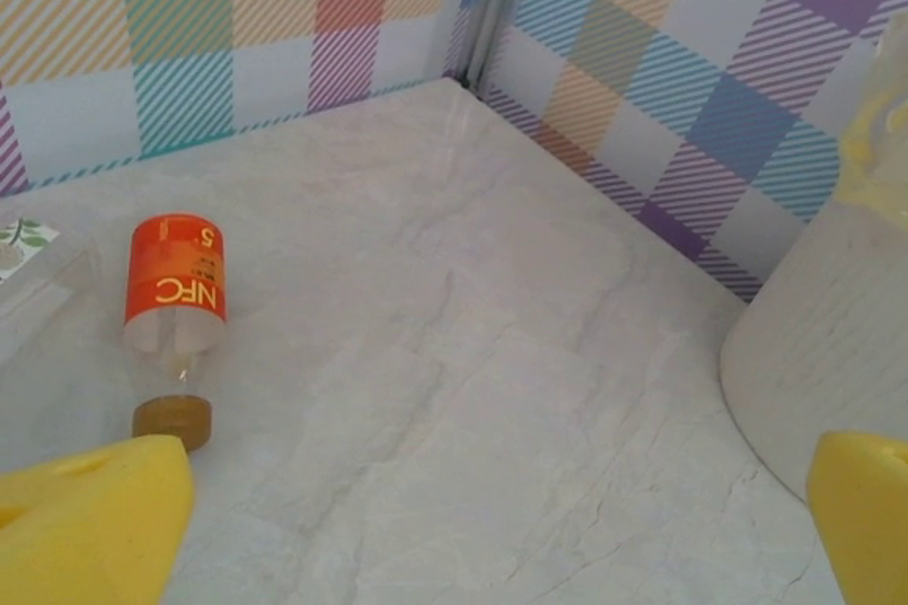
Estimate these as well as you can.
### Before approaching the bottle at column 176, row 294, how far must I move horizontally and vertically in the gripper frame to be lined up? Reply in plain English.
To center the bottle at column 176, row 294 on the tool axis, the gripper moves 19.3 centimeters to the left and 12.4 centimeters down.

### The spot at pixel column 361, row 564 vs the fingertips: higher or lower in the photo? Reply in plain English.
The spot at pixel column 361, row 564 is lower in the photo.

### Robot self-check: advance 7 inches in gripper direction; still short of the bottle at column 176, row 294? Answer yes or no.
Yes

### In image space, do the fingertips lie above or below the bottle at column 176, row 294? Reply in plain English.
In the image, the fingertips are below the bottle at column 176, row 294.

